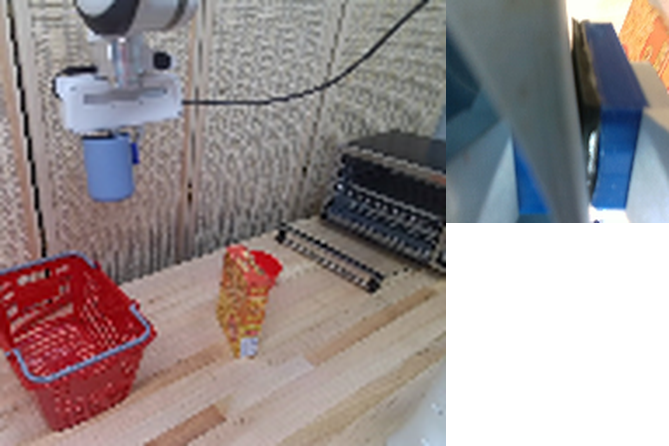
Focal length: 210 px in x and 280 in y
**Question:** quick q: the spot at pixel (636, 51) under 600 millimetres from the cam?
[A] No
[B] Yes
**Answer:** [B]

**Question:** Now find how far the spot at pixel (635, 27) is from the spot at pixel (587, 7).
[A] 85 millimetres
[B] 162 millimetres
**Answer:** [A]

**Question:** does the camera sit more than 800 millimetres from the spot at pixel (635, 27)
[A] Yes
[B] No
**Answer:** [B]

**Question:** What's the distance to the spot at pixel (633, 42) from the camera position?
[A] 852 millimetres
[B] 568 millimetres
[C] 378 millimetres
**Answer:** [C]

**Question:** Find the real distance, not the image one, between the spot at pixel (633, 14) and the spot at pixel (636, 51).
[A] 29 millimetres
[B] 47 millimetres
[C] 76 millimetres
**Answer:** [B]

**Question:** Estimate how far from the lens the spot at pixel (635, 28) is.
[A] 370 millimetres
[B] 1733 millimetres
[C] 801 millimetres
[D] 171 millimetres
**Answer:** [A]

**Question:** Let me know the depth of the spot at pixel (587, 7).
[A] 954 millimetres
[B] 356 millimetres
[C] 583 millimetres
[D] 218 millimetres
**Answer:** [B]

